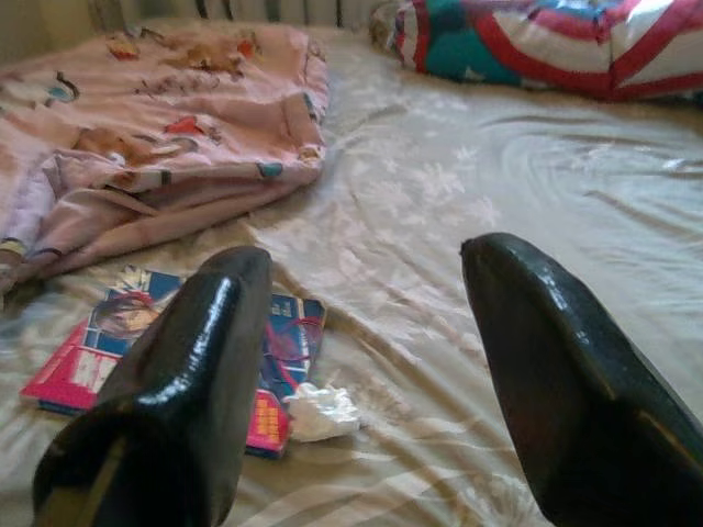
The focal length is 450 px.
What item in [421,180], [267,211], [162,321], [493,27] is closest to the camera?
[162,321]

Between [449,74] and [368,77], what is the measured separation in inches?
7.18

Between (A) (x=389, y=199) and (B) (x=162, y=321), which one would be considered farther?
(A) (x=389, y=199)

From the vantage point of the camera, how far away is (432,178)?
649 mm

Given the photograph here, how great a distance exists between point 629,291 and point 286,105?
521 millimetres

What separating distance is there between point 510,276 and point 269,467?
0.929ft

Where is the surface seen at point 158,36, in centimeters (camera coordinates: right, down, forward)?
(-46.1, -54.0, 104.7)

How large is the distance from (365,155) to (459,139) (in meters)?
0.18

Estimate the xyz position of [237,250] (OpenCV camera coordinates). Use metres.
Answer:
(-0.023, -0.002, 0.088)

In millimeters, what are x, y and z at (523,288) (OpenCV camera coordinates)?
(29, 4, 74)

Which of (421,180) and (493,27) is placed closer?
(421,180)

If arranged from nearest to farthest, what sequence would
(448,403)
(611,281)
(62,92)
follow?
1. (448,403)
2. (611,281)
3. (62,92)

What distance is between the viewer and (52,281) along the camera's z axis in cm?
43.0

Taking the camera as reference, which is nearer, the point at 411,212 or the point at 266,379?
the point at 266,379

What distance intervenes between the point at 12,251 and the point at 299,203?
30.5cm

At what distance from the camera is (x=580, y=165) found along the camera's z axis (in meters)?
0.71

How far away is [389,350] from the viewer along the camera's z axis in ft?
1.28

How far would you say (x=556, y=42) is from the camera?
884mm

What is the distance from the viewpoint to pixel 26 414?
1.063 feet

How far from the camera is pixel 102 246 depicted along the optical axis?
0.45m

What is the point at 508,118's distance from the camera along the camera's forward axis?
0.83 m

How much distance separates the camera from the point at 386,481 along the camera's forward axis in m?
0.31

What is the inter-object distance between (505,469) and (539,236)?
319 millimetres
